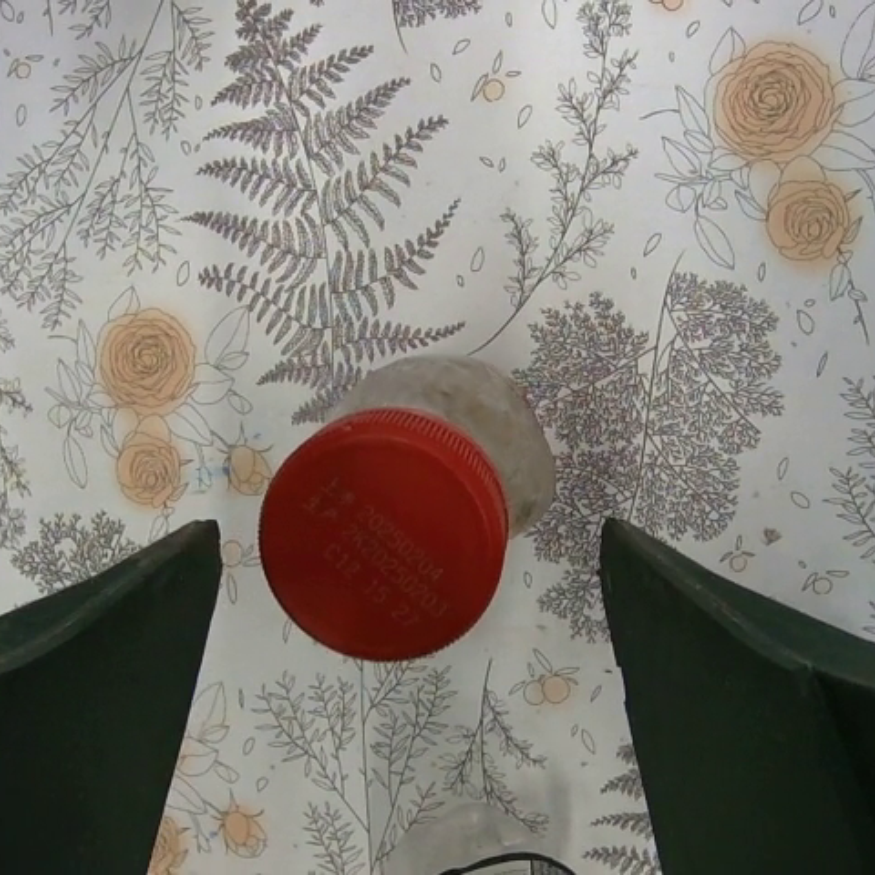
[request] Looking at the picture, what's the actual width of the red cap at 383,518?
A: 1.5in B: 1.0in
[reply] A
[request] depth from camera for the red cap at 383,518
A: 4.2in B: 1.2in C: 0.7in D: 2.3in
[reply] A
